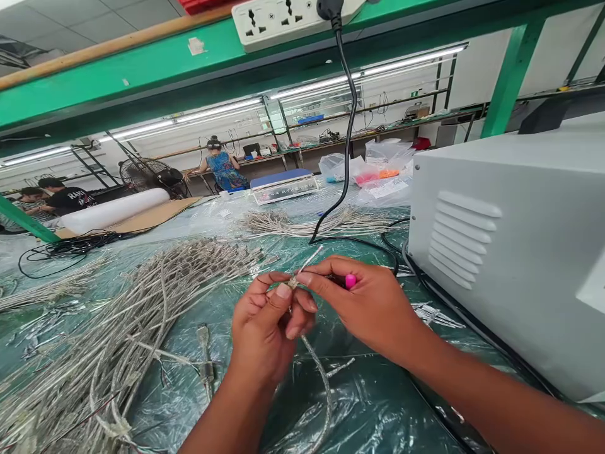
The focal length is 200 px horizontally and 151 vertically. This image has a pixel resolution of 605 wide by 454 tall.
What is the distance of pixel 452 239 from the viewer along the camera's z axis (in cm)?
25.5

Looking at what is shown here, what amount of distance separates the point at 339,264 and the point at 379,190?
2.001 ft

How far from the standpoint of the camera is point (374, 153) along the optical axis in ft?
2.865

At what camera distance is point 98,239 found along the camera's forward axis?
80.7 centimetres

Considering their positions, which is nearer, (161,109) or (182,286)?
(182,286)

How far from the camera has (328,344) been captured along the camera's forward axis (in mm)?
269

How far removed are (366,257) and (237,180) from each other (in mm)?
2549

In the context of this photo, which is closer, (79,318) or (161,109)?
(79,318)

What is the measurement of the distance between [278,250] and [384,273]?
14.12 inches

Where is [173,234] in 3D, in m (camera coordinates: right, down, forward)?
(-0.520, 0.039, 0.753)

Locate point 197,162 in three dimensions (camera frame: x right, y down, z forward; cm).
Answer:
(-150.6, -122.5, 271.8)

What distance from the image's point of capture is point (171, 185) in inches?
56.73

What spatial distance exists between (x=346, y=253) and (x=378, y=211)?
0.252 meters

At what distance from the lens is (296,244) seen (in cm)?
52.2

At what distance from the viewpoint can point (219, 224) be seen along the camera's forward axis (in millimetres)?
754

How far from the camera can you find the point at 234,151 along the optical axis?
2921mm

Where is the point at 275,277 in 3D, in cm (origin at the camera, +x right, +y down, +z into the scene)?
(-3.1, 7.4, 21.8)

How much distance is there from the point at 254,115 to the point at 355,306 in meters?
4.244

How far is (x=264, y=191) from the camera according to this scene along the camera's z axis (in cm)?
84.5

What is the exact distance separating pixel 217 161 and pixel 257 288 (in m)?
2.633
